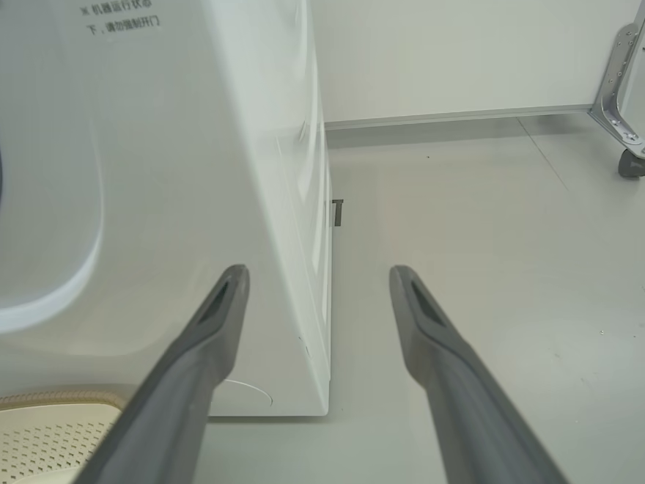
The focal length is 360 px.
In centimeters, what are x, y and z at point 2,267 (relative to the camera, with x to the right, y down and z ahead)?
(-24.5, 1.9, 25.7)

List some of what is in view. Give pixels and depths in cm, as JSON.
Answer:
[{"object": "washing machine", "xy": [165, 163], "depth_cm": 17.7}]

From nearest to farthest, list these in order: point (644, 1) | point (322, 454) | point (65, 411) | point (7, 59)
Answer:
point (7, 59)
point (65, 411)
point (322, 454)
point (644, 1)

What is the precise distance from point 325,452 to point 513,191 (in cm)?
58.5

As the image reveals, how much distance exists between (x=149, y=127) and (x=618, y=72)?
90.5 cm

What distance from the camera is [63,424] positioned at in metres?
0.336

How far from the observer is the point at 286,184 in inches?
10.15

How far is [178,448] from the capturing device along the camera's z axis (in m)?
0.059

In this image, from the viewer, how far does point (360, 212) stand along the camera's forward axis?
2.365ft

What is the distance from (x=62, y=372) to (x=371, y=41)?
0.720m

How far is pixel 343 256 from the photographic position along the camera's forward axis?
0.631m

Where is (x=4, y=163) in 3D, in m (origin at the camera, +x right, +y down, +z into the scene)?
(-0.182, -0.046, 0.197)

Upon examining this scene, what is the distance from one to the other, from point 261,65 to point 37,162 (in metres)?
0.138

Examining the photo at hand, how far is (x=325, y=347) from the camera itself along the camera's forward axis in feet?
1.392

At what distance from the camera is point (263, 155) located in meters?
0.197

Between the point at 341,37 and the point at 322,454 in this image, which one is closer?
the point at 322,454

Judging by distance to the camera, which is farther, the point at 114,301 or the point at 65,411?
the point at 65,411

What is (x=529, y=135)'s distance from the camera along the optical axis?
0.850 meters
